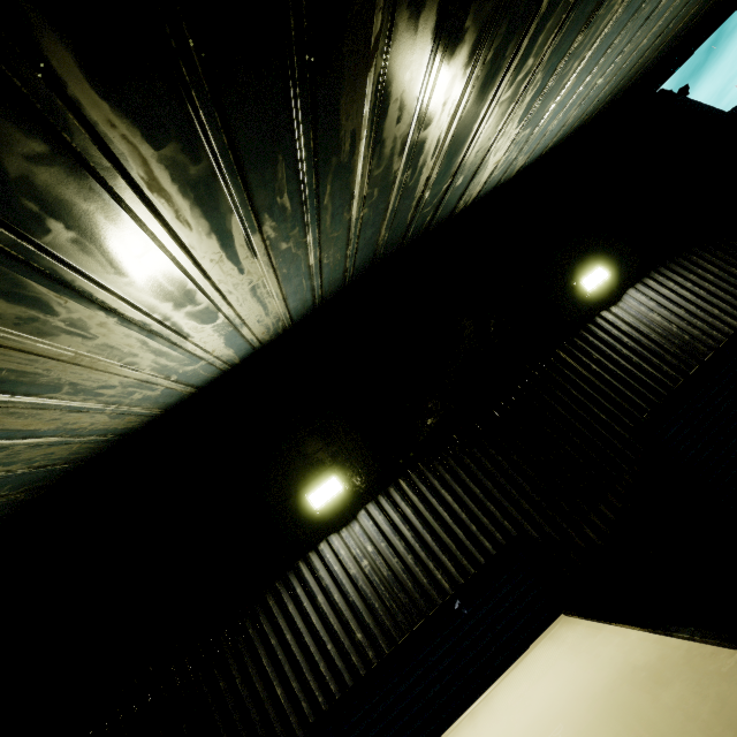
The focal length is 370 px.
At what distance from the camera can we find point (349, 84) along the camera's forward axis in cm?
194

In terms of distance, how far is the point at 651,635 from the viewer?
7.04 feet

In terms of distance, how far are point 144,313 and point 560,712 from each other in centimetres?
364

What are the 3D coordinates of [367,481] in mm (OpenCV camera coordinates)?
(-8, 1485, 4824)

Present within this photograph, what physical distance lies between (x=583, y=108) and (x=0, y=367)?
22.4 ft

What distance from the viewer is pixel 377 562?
4.39 meters

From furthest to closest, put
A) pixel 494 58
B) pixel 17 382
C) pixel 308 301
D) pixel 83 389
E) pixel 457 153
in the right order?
1. pixel 308 301
2. pixel 457 153
3. pixel 83 389
4. pixel 494 58
5. pixel 17 382

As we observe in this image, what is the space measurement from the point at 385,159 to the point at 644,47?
4.35 meters

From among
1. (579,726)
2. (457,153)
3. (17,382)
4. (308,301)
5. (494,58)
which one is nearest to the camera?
(579,726)

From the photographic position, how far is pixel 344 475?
4906 millimetres

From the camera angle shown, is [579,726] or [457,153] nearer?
[579,726]

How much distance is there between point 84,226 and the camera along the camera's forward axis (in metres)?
1.65

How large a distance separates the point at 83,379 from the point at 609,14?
525 cm

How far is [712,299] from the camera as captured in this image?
210 inches

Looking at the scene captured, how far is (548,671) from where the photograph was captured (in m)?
2.88

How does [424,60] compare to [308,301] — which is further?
[308,301]

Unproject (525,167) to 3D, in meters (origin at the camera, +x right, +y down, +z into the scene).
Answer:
(2.46, -3.14, 5.76)

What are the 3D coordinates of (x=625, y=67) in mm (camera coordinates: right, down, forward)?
(3290, -3850, 4711)

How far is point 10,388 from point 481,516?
14.8 feet

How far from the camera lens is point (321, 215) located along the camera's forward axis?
2.94m

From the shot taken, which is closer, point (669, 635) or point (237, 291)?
point (669, 635)

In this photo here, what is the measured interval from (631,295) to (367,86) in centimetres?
531

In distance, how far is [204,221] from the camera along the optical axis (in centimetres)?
212
